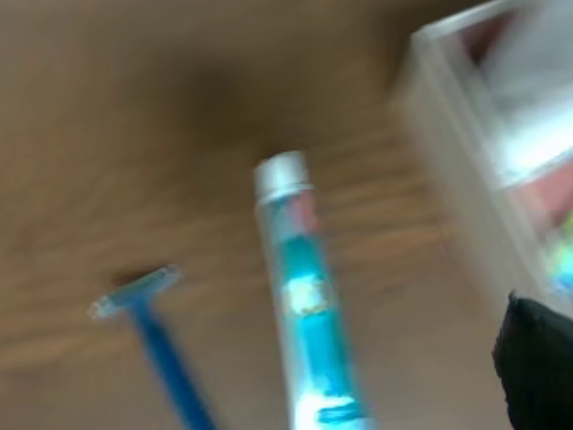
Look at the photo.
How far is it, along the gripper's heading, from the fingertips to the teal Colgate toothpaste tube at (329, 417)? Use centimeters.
11.1 centimeters.

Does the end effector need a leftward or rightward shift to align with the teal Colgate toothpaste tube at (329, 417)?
Right.

